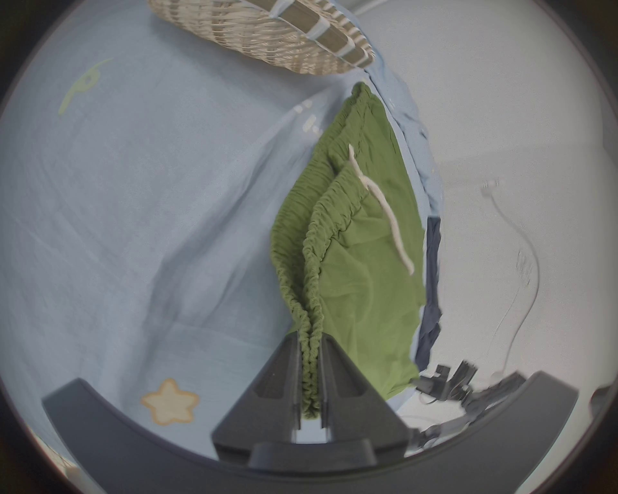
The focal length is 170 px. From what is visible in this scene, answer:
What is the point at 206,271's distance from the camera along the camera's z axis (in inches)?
3.27

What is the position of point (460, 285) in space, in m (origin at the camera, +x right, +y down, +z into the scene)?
(0.878, 0.220, 0.751)

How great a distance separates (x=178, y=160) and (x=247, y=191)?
46 mm

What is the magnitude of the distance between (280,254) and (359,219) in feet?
0.232

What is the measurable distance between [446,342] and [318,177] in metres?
1.060

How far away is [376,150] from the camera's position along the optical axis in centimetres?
20.9

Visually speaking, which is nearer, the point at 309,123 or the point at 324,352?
the point at 324,352

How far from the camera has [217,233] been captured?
0.088 metres

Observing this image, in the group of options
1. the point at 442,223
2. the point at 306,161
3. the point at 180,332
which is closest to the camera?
the point at 180,332

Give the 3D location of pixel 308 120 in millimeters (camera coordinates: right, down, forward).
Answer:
(0, -126, 141)

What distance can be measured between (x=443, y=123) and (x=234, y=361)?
1.944 meters

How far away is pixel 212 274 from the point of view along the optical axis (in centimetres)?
8.5

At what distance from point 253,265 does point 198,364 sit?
70mm

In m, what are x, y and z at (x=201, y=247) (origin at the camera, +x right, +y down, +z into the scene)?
(-0.058, 0.000, 0.082)

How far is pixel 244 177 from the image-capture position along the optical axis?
9.9 centimetres

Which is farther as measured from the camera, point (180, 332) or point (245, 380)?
point (245, 380)

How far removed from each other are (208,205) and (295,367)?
0.305 ft

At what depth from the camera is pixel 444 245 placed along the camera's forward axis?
935 mm

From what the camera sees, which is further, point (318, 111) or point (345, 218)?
point (318, 111)

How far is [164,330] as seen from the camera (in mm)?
64

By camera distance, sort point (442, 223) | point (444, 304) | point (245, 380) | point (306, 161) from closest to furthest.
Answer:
point (245, 380), point (306, 161), point (444, 304), point (442, 223)

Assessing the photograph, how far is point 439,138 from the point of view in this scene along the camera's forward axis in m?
1.143

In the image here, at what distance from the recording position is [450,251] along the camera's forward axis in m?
0.889
